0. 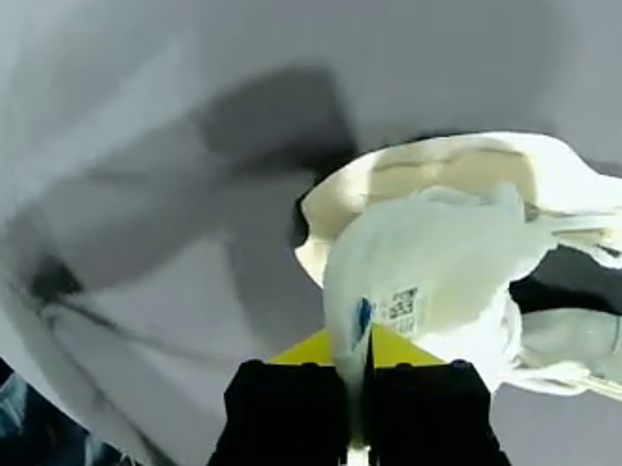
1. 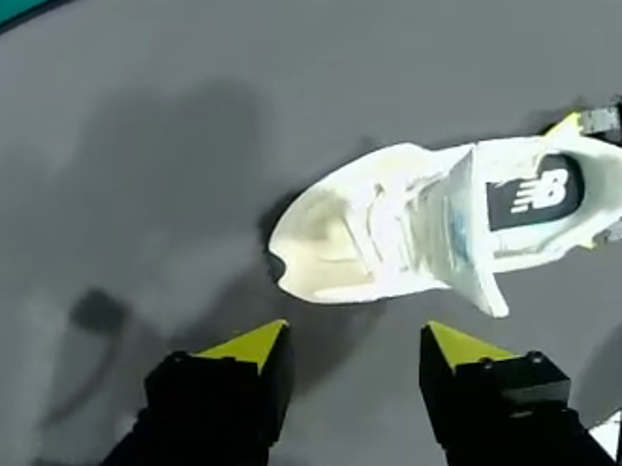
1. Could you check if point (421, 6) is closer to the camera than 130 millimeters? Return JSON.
{"estimate": false}
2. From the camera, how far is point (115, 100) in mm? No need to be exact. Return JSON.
{"estimate_mm": 303}
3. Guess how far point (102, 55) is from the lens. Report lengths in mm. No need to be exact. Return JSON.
{"estimate_mm": 297}
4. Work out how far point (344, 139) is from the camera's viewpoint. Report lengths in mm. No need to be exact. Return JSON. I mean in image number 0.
{"estimate_mm": 225}
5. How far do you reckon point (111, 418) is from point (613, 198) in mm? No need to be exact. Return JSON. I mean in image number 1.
{"estimate_mm": 492}
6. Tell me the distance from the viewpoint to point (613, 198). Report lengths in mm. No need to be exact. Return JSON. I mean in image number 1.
{"estimate_mm": 239}
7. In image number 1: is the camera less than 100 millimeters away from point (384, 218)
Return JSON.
{"estimate": false}
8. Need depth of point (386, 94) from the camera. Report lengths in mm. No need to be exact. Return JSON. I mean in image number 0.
{"estimate_mm": 211}
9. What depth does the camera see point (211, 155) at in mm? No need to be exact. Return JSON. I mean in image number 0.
{"estimate_mm": 256}
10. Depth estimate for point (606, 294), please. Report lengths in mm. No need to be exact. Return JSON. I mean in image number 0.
{"estimate_mm": 187}
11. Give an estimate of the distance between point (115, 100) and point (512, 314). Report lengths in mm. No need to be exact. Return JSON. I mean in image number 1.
{"estimate_mm": 410}
